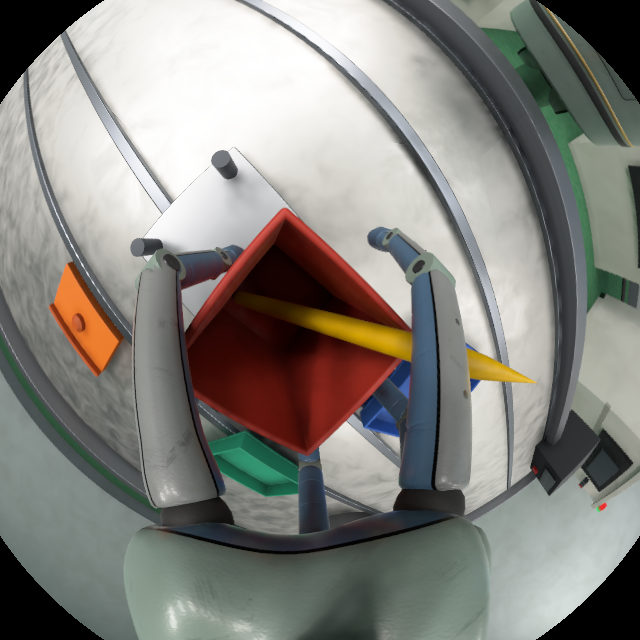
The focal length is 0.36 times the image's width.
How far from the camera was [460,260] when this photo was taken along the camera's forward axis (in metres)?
0.23

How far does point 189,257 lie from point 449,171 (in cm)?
26.2

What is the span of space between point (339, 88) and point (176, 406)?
0.928ft

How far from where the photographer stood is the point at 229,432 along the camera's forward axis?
294mm

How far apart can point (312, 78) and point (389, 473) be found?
62.1 centimetres

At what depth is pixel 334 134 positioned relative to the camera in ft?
0.58

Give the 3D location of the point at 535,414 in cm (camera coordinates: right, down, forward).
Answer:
(55.3, 24.3, 37.9)

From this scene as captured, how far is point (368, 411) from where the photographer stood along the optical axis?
0.931 ft

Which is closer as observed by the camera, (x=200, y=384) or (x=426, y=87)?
(x=200, y=384)

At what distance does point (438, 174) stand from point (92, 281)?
0.43m

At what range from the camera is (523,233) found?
0.22m

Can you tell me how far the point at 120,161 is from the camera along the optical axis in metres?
0.16

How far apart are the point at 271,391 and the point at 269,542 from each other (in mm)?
90

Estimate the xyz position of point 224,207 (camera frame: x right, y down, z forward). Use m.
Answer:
(-0.086, -0.102, 0.182)

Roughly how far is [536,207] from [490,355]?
0.23 meters

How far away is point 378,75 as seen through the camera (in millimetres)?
145

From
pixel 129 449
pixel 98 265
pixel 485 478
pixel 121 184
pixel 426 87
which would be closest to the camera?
pixel 426 87

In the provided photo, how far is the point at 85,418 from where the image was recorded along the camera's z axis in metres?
0.31

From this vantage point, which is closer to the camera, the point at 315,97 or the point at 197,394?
the point at 197,394

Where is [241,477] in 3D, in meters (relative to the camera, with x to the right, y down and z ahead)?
(-0.141, 0.282, 0.334)

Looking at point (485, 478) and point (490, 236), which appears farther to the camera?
point (485, 478)

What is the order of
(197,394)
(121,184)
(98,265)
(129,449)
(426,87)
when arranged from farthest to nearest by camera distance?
(129,449)
(98,265)
(121,184)
(426,87)
(197,394)

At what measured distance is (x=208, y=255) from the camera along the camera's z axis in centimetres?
9.2
